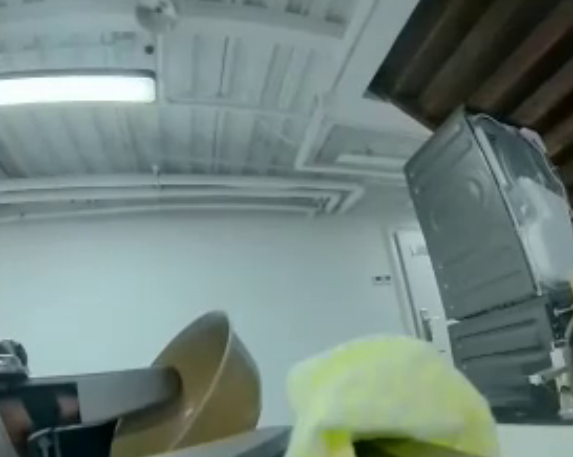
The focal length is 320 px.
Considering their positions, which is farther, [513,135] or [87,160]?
[87,160]

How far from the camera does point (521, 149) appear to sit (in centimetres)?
116.3

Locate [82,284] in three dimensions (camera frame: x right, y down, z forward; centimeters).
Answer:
(-164.2, 40.8, 231.5)

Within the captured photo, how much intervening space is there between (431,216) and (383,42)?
98.8 centimetres

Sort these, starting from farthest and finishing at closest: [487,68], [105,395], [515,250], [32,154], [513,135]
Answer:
1. [32,154]
2. [487,68]
3. [513,135]
4. [515,250]
5. [105,395]

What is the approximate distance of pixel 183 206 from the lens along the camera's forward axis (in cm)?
267.9

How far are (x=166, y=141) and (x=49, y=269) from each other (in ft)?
4.650

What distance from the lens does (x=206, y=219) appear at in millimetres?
2788

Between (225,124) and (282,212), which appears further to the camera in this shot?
(282,212)

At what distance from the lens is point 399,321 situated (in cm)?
273.1

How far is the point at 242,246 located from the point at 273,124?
41.05 inches

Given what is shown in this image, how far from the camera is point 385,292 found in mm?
2833

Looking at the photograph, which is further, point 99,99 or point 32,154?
point 32,154

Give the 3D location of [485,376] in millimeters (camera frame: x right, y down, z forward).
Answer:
(777, 565, 1011)

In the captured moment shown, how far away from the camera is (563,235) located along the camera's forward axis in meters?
0.935

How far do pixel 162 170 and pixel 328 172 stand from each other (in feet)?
4.634

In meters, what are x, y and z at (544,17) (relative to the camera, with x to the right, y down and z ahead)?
(1.304, -1.159, 1.222)

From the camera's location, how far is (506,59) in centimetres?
149.4

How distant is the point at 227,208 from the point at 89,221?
1.212 m

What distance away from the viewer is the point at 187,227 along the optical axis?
2716 millimetres

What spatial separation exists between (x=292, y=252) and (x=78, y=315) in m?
1.846

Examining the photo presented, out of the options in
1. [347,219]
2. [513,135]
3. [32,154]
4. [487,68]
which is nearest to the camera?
[513,135]

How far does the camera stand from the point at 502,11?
128.2 centimetres
